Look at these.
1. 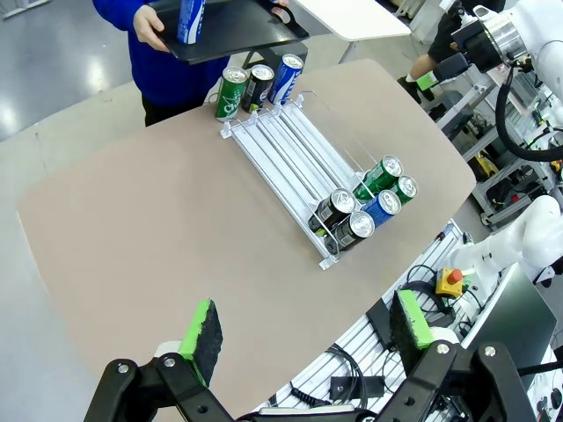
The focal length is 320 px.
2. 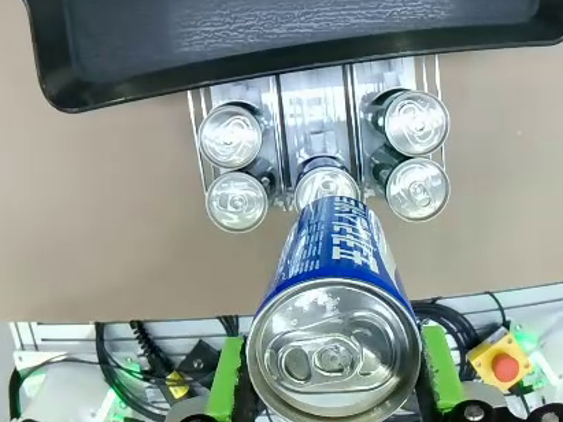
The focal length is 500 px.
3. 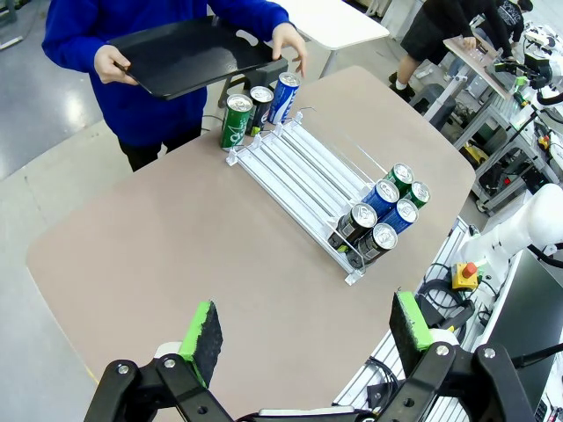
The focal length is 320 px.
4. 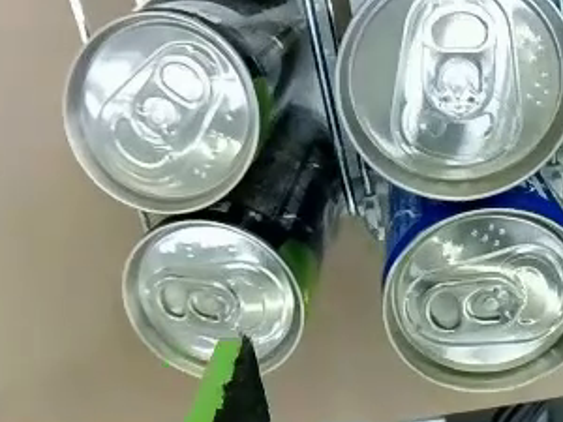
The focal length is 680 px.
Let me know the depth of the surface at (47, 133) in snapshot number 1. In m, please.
From the look of it, the surface at (47, 133) in snapshot number 1 is 1.42 m from the camera.
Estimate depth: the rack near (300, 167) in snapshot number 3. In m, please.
The rack near (300, 167) in snapshot number 3 has a depth from the camera of 0.73 m.
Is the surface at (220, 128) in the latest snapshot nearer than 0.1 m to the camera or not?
Nope.
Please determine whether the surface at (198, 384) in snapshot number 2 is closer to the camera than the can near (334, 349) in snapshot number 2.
Nope.
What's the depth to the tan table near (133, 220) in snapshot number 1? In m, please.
The tan table near (133, 220) in snapshot number 1 sits 0.56 m from the camera.
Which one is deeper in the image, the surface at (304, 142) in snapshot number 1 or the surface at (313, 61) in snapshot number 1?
Of the surface at (313, 61) in snapshot number 1 and the surface at (304, 142) in snapshot number 1, the one sitting further away is the surface at (313, 61) in snapshot number 1.
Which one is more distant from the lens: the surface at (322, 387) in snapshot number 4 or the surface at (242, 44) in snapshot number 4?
Of the surface at (322, 387) in snapshot number 4 and the surface at (242, 44) in snapshot number 4, the more distant from the viewpoint is the surface at (322, 387) in snapshot number 4.
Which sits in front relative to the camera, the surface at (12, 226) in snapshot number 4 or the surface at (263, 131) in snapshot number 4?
For the surface at (12, 226) in snapshot number 4 versus the surface at (263, 131) in snapshot number 4, closer to the camera is the surface at (263, 131) in snapshot number 4.
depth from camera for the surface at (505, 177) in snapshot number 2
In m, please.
The surface at (505, 177) in snapshot number 2 lies at roughly 0.51 m from the camera.
